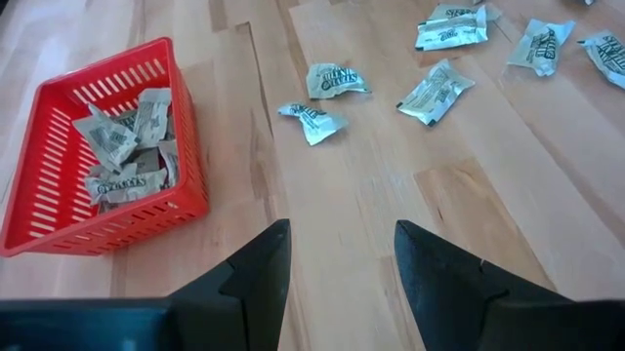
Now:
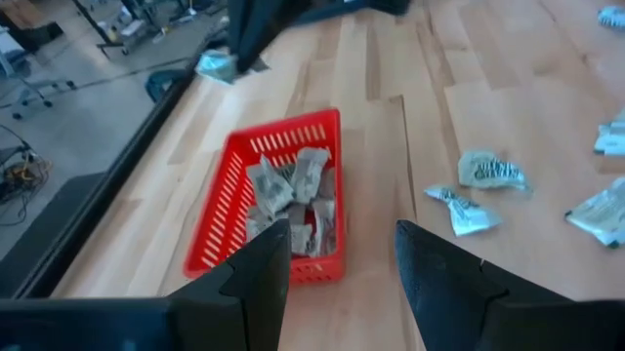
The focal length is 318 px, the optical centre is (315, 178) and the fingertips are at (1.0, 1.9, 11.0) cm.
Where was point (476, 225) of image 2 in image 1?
[325, 131]
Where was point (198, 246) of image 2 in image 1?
[19, 219]
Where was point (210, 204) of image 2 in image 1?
[27, 170]
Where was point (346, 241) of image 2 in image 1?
[207, 176]
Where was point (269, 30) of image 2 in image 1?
out of view
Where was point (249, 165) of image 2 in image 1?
[78, 119]
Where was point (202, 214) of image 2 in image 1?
[16, 182]
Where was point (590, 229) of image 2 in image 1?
[415, 114]
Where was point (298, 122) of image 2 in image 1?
[128, 60]
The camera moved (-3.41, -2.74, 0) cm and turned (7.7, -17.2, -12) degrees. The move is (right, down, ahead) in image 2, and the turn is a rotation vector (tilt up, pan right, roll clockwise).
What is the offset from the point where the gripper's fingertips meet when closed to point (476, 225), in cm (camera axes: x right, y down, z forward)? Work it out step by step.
Match in image 1: (325, 131)
Lens distortion: small
Corrected for the turn = (325, 131) rotated by (-7.7, 17.2, 12) degrees = (429, 186)
Shift in x = 429 − 476 = -47 px
Pixels from centre = 429 − 315 = 114 px
Depth = (focal length × move right − pixels from centre × move ahead) ÷ shift = (318 × (-3.41) − 114 × 0) ÷ (-47) = (-1084.38 − 0) ÷ (-47) = -1084.38 ÷ (-47) = 23.1 cm
Right of the camera ≈ 11.9 cm
Down from the camera ≈ 3.4 cm
Offset = (right, down, depth) − fingertips = (11.9, 3.4, 23.1) − (1.0, 1.9, 11.0) = (10.9, 1.5, 12.1) cm
If I closed now, would that point be between the fingertips? no
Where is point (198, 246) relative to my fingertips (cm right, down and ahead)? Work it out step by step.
Match in image 1: (19, 219)
Lens distortion: small
Corrected for the turn = (19, 219) rotated by (-7.7, 17.2, 12) degrees = (153, 208)
Shift in x = 153 − 198 = -45 px
Pixels from centre = 153 − 315 = -162 px
Depth = (focal length × move right − pixels from centre × move ahead) ÷ shift = (318 × (-3.41) − (-162) × 0) ÷ (-45) = (-1084.38 − 0) ÷ (-45) = -1084.38 ÷ (-45) = 24.1 cm
Right of the camera = (x − centre x) × depth ÷ focal length = (198 − 315) × 24.1 ÷ 318 = -8.9 cm
Down from the camera = (y − centre y) × depth ÷ focal length = (246 − 178) × 24.1 ÷ 318 = 5.2 cm
Offset = (right, down, depth) − fingertips = (-8.9, 5.2, 24.1) − (1.0, 1.9, 11.0) = (-9.9, 3.3, 13.1) cm
If I closed now, would that point be between the fingertips? no
